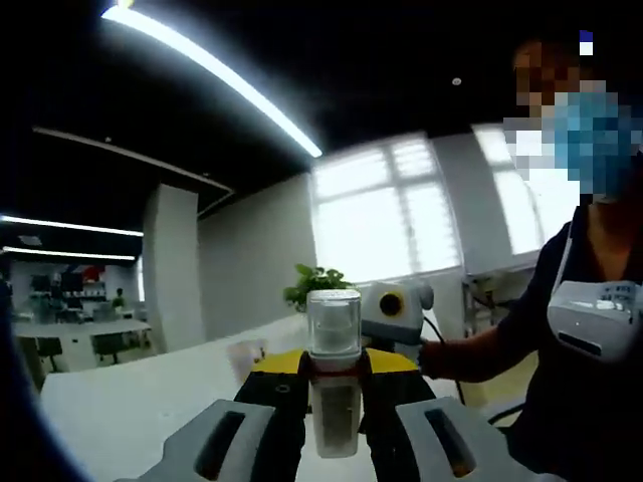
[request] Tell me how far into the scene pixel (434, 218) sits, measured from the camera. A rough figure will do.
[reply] 2.2 m or so.
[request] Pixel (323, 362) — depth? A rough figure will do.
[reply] I'd say 0.1 m.
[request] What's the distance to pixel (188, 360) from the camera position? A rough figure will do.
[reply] 0.7 m or so.
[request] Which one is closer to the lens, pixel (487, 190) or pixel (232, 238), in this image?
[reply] Should be pixel (487, 190).
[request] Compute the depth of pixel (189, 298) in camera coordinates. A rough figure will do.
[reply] That's 2.3 m.
